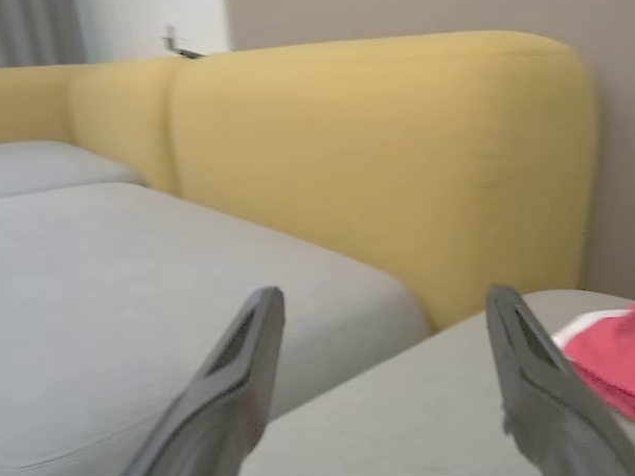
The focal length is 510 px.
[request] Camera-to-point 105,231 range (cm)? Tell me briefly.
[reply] Estimated at 95.9 cm.
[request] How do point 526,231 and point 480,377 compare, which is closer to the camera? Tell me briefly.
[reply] The nearer one is point 480,377.
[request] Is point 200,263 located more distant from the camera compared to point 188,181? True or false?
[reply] False.
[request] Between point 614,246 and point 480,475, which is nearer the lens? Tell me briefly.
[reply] That would be point 480,475.
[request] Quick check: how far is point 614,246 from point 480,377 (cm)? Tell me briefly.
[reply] 54.0 cm
